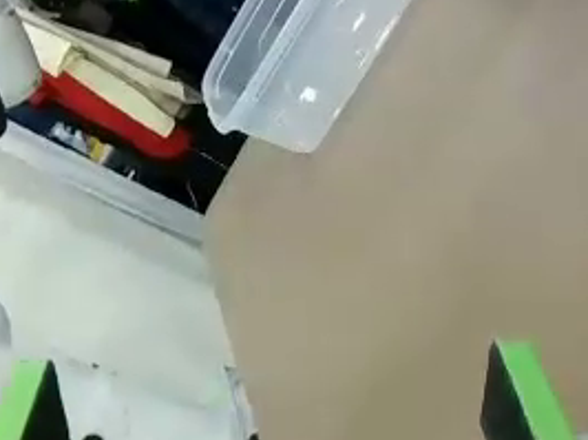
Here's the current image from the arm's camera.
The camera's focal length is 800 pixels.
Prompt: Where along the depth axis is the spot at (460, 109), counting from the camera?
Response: That's 23 inches.

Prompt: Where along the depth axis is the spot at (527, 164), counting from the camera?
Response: That's 19 inches.

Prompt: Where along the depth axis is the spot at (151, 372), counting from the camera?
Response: That's 84 inches.

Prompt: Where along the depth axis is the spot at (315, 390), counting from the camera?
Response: That's 24 inches.

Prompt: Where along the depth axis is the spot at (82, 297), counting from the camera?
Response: That's 80 inches.

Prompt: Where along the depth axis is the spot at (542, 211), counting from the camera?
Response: That's 18 inches.

